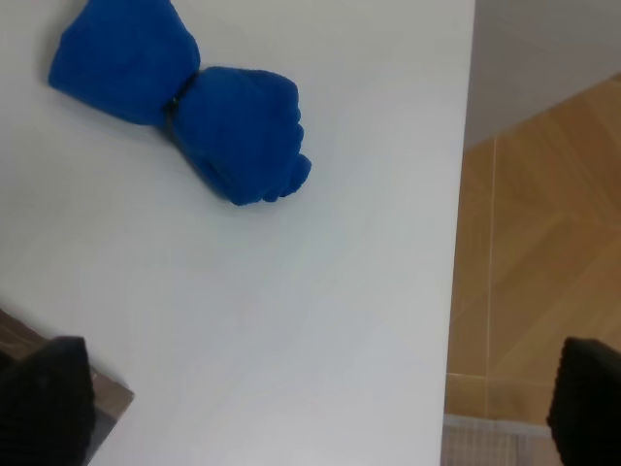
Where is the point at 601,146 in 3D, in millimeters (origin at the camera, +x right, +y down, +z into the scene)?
(783, -237, 1622)

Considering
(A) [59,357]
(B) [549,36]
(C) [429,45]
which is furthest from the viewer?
(B) [549,36]

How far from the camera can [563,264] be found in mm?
1499

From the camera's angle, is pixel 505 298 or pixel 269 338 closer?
pixel 269 338

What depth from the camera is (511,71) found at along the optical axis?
3.010 feet

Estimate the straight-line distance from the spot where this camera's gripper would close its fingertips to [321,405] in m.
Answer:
0.290

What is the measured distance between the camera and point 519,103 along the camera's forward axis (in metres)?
1.010

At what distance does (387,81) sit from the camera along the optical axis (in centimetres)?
46.5

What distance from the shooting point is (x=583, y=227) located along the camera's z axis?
1.546 metres

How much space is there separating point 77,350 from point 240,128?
10.09 inches

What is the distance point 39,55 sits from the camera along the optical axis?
371 millimetres

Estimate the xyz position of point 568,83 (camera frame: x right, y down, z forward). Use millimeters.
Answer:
(397, -234, 929)

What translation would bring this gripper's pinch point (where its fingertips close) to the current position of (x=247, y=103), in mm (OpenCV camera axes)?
(-42, -109, 239)

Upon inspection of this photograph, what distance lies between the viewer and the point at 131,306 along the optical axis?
1.195 feet

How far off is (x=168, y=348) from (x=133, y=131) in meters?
0.140

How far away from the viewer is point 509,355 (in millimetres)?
1394

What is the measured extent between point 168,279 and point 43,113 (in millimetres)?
127

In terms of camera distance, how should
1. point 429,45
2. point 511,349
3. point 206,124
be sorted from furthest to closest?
1. point 511,349
2. point 429,45
3. point 206,124

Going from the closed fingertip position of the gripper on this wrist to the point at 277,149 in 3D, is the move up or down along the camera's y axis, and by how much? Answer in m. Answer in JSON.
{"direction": "up", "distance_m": 0.082}

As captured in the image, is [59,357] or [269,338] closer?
[59,357]

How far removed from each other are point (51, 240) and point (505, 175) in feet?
4.281

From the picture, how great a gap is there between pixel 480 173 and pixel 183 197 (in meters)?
1.187

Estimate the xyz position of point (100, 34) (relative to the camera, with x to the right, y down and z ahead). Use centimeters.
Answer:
(-11.9, -11.2, 33.5)

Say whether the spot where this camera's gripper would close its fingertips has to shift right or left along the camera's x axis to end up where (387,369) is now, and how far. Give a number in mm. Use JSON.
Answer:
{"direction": "right", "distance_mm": 51}

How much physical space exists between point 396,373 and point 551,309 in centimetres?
116.8

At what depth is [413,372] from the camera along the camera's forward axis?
42.8 cm

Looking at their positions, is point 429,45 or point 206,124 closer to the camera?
point 206,124
